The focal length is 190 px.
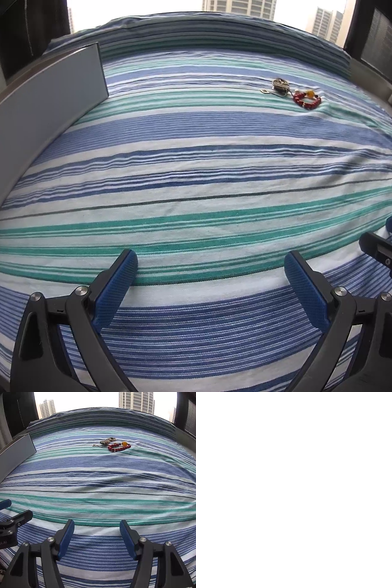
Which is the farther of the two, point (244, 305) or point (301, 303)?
point (244, 305)

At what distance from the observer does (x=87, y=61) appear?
6.75 inches

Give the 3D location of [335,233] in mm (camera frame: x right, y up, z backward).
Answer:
(115, -31, -121)

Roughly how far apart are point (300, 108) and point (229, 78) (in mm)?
135

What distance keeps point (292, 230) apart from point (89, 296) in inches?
5.35

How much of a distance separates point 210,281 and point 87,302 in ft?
0.240

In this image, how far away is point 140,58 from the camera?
37.6 centimetres

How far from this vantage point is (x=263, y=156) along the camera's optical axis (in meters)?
0.167

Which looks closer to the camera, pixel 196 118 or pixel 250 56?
pixel 196 118

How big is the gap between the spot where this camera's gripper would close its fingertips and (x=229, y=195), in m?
0.043

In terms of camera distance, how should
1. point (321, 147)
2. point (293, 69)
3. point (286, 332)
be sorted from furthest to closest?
point (293, 69)
point (321, 147)
point (286, 332)

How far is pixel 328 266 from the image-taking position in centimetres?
10.6

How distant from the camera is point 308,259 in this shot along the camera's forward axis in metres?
0.112

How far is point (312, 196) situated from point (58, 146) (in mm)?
288

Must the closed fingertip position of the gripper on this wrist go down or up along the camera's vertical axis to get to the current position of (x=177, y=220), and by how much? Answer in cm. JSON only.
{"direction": "up", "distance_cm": 2.0}

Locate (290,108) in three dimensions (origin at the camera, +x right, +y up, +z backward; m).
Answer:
(0.138, 0.131, -0.229)

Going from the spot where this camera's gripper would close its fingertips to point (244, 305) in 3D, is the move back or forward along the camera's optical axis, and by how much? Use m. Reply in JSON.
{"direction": "back", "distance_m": 0.032}

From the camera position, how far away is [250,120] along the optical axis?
7.89 inches

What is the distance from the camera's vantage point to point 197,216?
0.435 ft

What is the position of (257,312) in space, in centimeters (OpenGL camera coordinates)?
(3.7, -7.2, -9.4)

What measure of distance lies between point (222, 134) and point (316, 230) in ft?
0.423

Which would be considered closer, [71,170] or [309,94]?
[71,170]

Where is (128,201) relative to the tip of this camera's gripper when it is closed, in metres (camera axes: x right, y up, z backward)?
(-0.063, 0.033, -0.010)

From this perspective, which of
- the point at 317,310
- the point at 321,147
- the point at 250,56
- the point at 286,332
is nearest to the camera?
the point at 317,310

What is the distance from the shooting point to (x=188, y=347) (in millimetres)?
83

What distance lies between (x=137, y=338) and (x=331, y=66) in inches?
34.95

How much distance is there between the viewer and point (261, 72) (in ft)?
1.028
